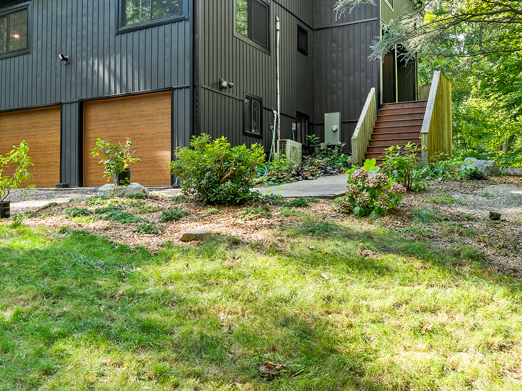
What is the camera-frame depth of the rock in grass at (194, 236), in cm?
440.6
